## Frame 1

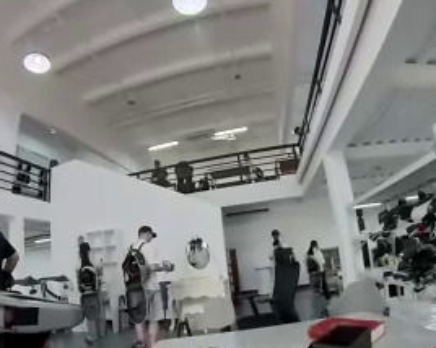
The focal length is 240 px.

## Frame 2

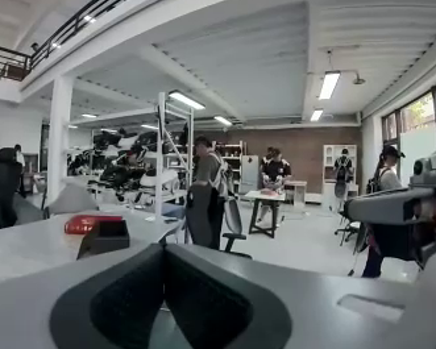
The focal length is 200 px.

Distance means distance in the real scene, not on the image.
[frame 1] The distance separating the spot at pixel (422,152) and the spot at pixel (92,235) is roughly 20.6 ft.
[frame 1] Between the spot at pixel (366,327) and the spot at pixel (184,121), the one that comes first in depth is the spot at pixel (366,327).
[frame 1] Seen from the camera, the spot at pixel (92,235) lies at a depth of 14.7 ft.
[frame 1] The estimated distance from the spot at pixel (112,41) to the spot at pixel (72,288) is 18.7 ft.
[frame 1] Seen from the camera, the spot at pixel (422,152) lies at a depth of 11.6 ft.
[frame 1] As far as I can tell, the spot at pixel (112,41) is 18.4 ft from the camera.
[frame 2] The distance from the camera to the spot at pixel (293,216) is 17.2 ft.
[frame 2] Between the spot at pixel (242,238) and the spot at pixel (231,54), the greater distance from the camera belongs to the spot at pixel (231,54).
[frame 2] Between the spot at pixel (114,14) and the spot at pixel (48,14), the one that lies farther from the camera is the spot at pixel (48,14).
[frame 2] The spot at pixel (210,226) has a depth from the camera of 7.0 ft.
